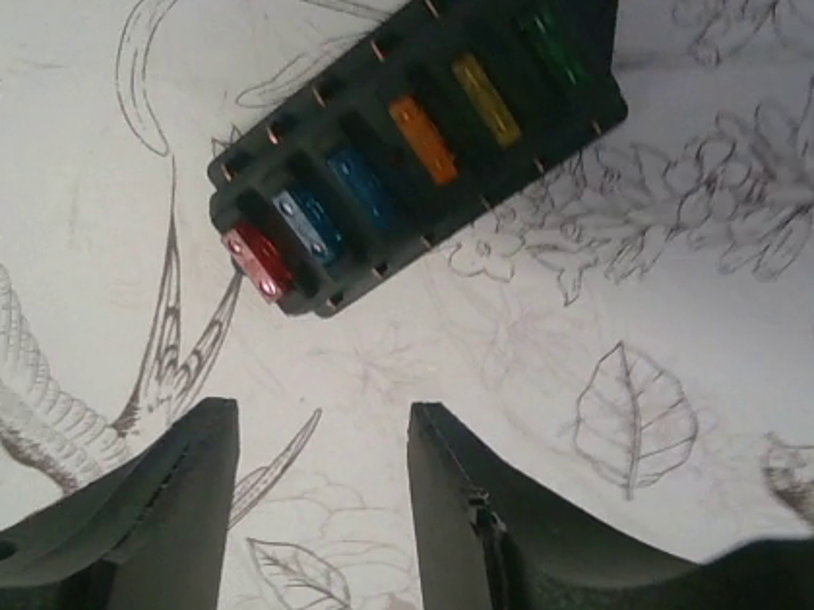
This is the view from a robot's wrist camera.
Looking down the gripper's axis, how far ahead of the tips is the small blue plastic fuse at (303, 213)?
4.7 cm

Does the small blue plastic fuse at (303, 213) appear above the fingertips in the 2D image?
yes

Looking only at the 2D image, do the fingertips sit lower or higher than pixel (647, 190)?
lower

